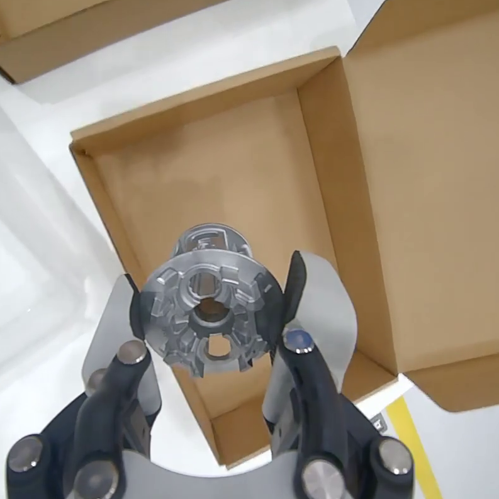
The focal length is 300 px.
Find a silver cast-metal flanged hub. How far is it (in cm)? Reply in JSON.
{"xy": [206, 304], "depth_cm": 12.0}
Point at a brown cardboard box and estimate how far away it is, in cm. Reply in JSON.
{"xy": [457, 164], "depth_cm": 22.9}
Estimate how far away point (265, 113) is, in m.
0.28
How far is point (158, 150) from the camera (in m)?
0.27
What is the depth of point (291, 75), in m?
0.23
